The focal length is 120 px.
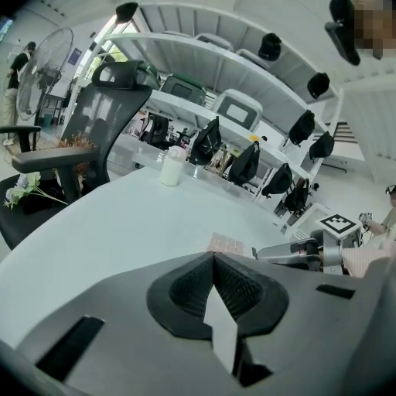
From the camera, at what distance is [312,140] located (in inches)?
35.64

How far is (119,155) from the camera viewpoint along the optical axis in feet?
2.063

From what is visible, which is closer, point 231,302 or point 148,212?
point 231,302

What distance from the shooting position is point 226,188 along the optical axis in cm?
88.3

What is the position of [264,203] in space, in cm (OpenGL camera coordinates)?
(73.0, -5.6, -115.7)

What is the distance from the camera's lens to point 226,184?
1.027 metres

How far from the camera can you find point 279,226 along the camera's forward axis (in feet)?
2.734

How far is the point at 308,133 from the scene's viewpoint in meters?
0.475

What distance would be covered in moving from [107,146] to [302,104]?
3.773 feet

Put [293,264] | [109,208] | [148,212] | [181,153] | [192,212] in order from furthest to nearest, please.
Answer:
[181,153]
[192,212]
[148,212]
[109,208]
[293,264]

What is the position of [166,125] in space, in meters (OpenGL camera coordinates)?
(-0.412, 0.914, -1.340)

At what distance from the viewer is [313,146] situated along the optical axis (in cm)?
54.3

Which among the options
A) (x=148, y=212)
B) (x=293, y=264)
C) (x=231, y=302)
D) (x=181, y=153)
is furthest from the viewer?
(x=181, y=153)

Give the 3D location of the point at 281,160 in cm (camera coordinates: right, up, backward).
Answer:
(52.9, 24.5, -62.3)

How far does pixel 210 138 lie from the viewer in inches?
21.66

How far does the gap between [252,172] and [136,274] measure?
2.172 ft

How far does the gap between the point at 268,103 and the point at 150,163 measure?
3.388 feet

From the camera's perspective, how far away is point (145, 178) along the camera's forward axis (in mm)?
387

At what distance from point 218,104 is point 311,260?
826 millimetres

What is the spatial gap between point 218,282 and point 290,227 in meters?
1.132

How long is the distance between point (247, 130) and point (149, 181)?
574mm

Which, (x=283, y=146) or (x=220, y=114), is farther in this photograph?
(x=283, y=146)

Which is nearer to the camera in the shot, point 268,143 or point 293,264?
point 293,264
